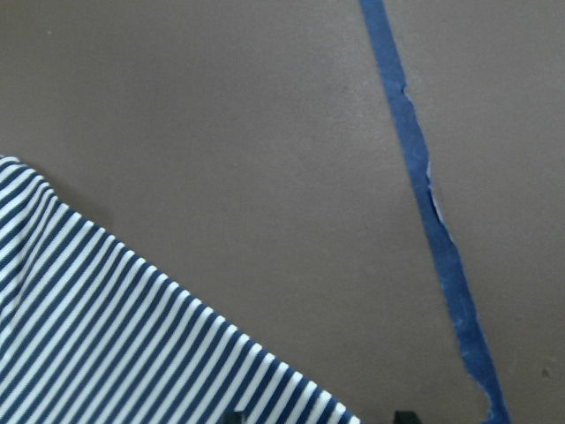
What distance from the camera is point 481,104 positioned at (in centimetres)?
17.2

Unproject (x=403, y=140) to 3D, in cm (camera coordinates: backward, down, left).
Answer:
(-17.4, -3.0, -5.1)

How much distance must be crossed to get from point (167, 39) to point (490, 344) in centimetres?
19.9

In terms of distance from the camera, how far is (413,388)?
154 millimetres

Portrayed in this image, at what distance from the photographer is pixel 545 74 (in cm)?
17.0

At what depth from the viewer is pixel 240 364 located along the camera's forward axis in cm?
16.3

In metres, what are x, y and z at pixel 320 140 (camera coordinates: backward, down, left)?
(-0.181, -0.031, -0.016)

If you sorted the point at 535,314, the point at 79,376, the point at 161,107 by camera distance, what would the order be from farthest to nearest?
the point at 161,107 → the point at 79,376 → the point at 535,314

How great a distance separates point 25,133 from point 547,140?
0.797 feet

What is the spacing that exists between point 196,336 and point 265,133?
93mm

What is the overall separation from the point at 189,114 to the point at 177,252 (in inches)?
2.59

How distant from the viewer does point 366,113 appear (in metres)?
0.179

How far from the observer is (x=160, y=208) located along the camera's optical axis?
0.188 m

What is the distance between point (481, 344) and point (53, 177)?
205 millimetres

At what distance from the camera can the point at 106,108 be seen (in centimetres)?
20.3

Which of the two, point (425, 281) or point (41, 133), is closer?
point (425, 281)

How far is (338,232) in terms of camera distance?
6.75 inches

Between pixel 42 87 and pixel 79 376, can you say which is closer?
pixel 79 376

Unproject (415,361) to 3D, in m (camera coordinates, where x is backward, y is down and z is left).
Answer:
(-0.156, 0.058, -0.050)

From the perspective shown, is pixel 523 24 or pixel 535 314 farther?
pixel 523 24

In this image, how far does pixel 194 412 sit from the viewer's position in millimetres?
162

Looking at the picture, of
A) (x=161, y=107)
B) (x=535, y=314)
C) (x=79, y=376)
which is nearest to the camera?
(x=535, y=314)
